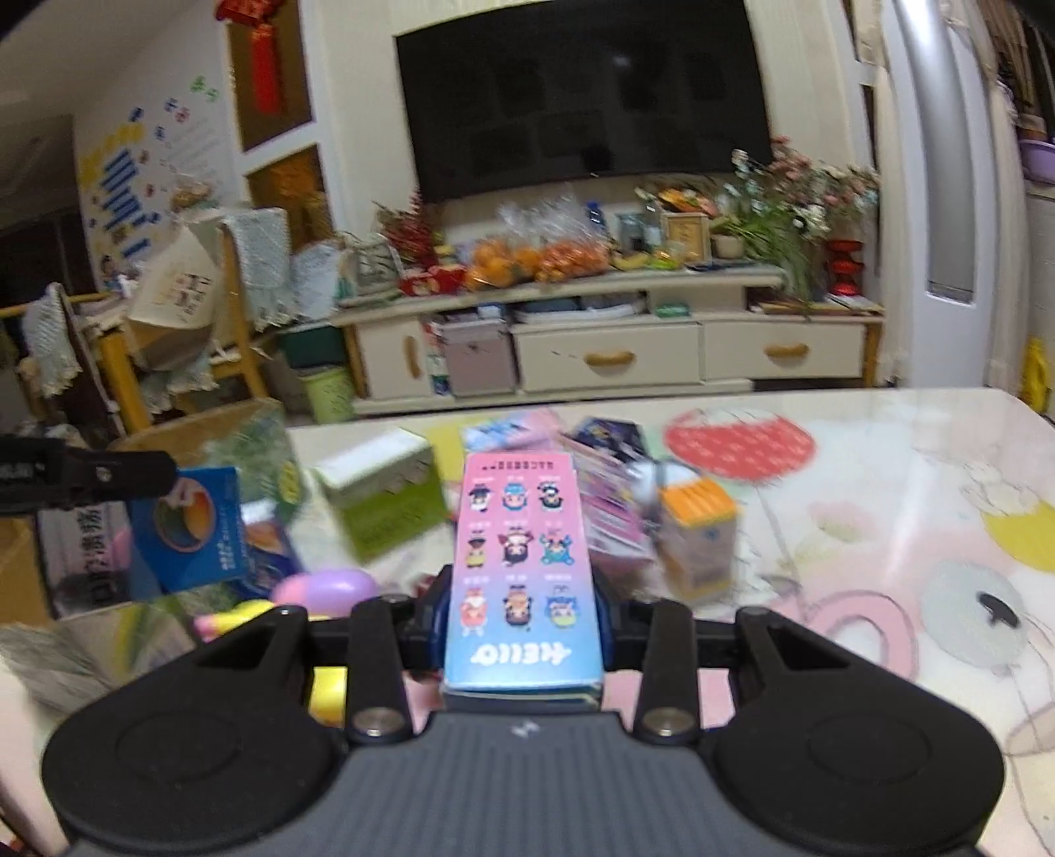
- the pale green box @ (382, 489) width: 8.1 centimetres
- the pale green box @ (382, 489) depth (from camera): 33.7 centimetres
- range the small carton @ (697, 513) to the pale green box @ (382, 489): 21.3 centimetres
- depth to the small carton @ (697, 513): 24.1 centimetres
